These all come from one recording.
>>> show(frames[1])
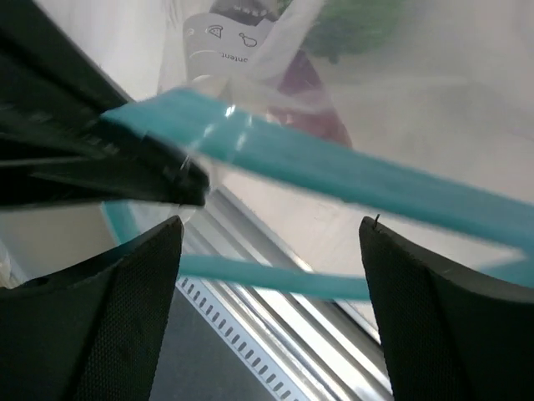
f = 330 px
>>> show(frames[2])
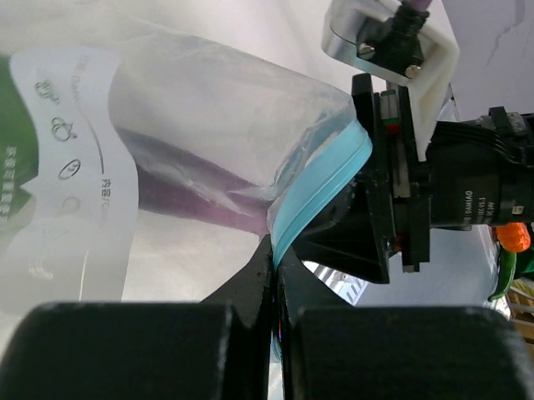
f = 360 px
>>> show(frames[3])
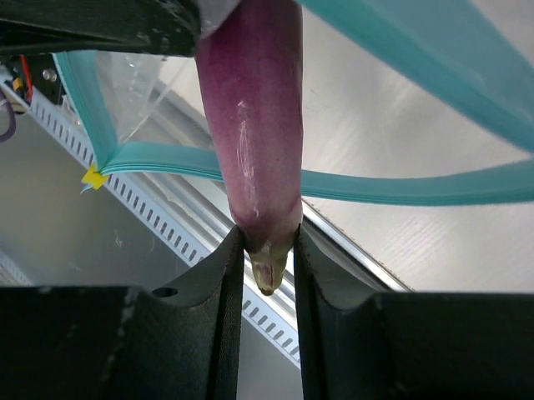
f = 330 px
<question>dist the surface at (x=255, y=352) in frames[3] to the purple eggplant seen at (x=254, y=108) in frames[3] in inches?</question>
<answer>Around 12.7 in</answer>
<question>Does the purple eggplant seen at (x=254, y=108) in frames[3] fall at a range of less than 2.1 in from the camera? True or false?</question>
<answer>False</answer>
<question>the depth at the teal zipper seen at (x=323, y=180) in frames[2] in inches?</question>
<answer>Around 4.9 in</answer>
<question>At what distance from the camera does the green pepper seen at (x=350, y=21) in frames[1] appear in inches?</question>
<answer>Around 9.5 in</answer>
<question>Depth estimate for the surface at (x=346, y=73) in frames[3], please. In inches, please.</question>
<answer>Around 8.7 in</answer>
